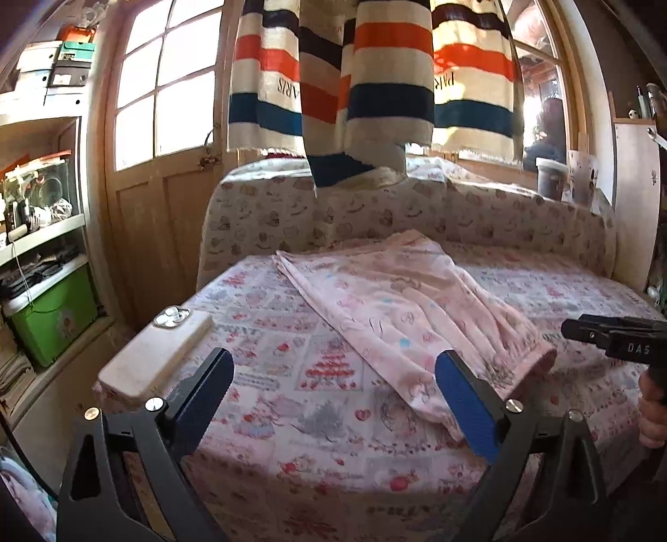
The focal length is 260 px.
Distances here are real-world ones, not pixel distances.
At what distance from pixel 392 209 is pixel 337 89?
0.885 ft

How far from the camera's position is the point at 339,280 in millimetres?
330

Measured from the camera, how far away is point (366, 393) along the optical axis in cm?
17.3

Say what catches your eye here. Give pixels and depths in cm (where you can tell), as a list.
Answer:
- patterned bed cover [292,400]: 17.1 cm
- padded headboard [375,217]: 52.1 cm
- striped towel [367,84]: 31.4 cm
- white phone [159,355]: 19.0 cm
- green bin [50,309]

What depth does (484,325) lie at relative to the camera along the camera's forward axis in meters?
0.210

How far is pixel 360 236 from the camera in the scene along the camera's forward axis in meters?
0.537

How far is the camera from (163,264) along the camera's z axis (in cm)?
83.4

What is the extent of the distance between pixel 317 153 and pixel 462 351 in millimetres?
386

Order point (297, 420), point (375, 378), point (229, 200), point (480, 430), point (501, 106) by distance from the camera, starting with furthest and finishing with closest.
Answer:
point (229, 200)
point (501, 106)
point (375, 378)
point (297, 420)
point (480, 430)

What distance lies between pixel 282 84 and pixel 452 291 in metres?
0.502

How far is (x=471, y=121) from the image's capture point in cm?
37.3

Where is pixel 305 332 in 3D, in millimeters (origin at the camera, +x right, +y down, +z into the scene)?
(-27, 53, 249)

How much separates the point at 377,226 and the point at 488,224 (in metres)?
0.256

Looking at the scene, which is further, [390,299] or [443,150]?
[443,150]

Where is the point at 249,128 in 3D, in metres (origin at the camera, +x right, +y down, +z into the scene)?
(-0.151, -0.272, 0.388)

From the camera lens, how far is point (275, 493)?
104mm

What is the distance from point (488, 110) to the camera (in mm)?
352

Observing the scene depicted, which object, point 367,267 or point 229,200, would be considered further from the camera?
point 229,200
